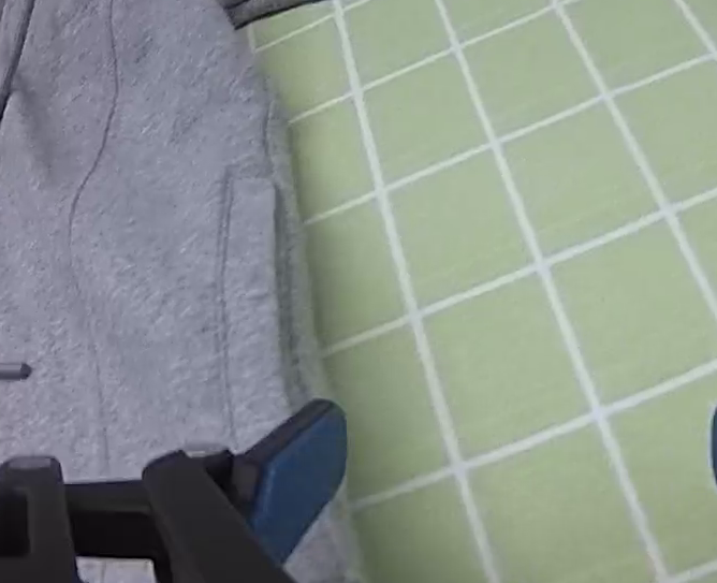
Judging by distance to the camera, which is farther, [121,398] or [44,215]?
[44,215]

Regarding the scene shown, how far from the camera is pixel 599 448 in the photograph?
18.9 centimetres

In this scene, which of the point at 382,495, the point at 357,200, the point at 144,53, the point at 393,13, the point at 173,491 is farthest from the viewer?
the point at 144,53

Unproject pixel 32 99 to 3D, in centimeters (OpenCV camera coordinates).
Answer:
(-15.6, -8.4, 34.5)

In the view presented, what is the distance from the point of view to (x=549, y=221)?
8.78 inches

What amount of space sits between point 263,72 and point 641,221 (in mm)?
148

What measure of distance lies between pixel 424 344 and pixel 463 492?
44 mm

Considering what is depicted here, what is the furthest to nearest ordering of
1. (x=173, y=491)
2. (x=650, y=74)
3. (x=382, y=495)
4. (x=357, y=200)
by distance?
1. (x=357, y=200)
2. (x=650, y=74)
3. (x=382, y=495)
4. (x=173, y=491)

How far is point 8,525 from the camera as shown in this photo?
0.085 meters

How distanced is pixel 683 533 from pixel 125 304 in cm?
16.5

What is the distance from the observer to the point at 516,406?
8.00 inches

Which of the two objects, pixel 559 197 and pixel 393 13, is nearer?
pixel 559 197

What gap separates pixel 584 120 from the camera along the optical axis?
0.234 meters

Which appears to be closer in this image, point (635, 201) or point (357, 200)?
point (635, 201)

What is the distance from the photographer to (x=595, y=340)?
0.202 meters

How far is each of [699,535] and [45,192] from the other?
25.4 centimetres

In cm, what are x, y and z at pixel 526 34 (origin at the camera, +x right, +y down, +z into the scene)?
(5.6, -8.8, 25.9)

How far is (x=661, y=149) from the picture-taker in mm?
217

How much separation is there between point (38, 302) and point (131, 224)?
6.1 cm

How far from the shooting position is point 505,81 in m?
0.254

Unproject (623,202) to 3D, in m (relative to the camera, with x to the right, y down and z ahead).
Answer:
(0.074, -0.025, 0.216)

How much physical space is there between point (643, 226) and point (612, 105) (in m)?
0.045

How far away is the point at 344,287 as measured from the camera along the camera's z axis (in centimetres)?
24.3
